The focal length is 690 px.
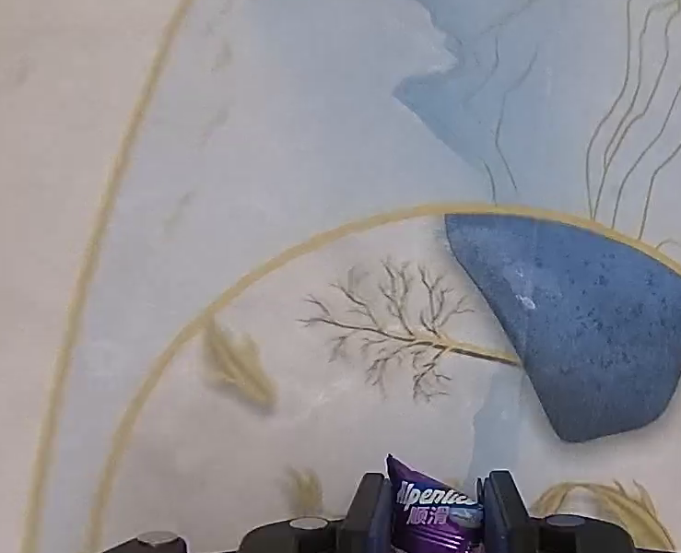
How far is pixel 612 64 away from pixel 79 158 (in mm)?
203

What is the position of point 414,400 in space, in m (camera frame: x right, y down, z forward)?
(0.022, 0.037, 0.206)

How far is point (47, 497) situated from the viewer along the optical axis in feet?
0.659

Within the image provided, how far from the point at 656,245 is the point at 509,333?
6.3 centimetres

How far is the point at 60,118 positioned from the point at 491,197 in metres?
0.163

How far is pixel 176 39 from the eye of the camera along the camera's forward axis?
9.99 inches

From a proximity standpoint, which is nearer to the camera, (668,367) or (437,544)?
(437,544)

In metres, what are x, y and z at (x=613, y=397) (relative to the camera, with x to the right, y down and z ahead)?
(0.085, 0.038, 0.203)

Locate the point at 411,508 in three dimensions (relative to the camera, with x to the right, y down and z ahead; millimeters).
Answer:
(15, 50, 143)

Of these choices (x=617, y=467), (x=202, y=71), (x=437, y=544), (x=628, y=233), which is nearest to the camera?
(x=437, y=544)

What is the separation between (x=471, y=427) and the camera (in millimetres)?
202

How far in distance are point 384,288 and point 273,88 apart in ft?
0.281

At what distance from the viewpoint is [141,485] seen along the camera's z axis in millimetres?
201

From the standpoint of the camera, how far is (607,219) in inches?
8.76

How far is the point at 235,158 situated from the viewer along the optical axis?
0.771 ft

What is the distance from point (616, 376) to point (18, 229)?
0.212 metres

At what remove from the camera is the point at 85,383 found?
0.212 m

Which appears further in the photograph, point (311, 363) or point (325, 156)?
point (325, 156)

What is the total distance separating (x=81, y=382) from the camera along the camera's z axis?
8.36 inches

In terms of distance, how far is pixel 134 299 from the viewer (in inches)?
8.68

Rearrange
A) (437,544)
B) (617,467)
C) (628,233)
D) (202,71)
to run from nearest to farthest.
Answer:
(437,544) < (617,467) < (628,233) < (202,71)

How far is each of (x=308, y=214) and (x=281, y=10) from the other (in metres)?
0.089
